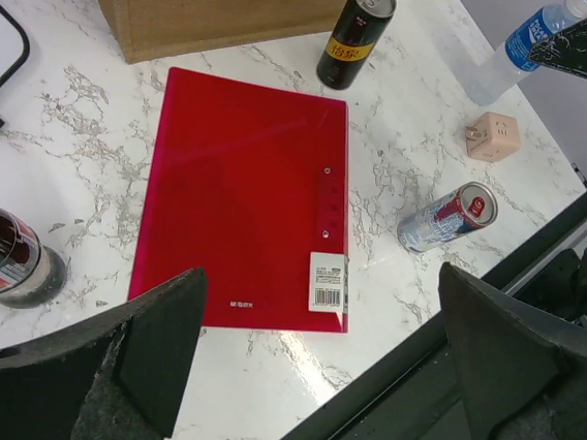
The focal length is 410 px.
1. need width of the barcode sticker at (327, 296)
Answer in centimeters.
roughly 4.4 cm
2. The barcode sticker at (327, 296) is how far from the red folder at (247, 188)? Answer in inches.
roughly 6.4 in
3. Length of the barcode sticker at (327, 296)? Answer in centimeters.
roughly 6.9 cm
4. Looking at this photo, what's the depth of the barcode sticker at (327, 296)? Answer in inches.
roughly 18.8 in
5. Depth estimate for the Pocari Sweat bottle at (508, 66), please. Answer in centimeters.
roughly 61.3 cm
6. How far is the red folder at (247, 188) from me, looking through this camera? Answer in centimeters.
roughly 49.2 cm
